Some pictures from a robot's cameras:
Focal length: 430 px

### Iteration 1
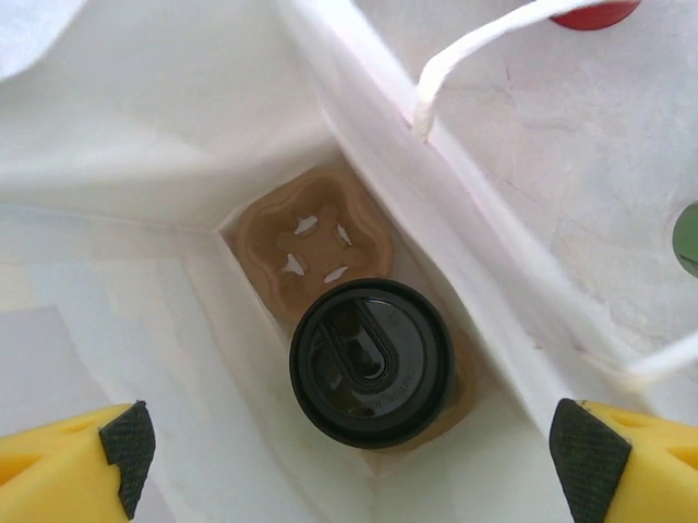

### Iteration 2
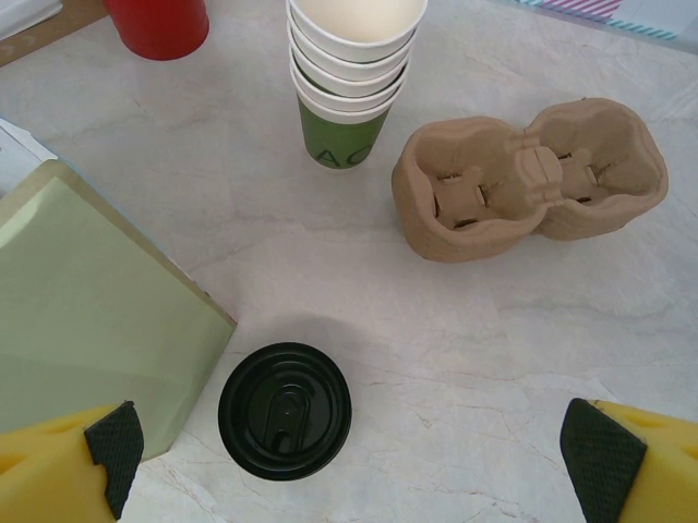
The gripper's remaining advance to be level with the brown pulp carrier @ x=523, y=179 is 25.7 centimetres.
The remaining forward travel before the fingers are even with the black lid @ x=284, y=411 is 15.7 centimetres.
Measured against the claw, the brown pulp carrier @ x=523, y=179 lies right.
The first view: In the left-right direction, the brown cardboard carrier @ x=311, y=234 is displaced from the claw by 2.9 centimetres left.
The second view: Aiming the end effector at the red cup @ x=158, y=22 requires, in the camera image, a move up.
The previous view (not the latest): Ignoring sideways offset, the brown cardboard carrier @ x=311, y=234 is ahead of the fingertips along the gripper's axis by 25.7 centimetres.
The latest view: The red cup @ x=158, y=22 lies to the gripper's left.
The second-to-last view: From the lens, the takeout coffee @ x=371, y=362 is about 21.7 centimetres away.
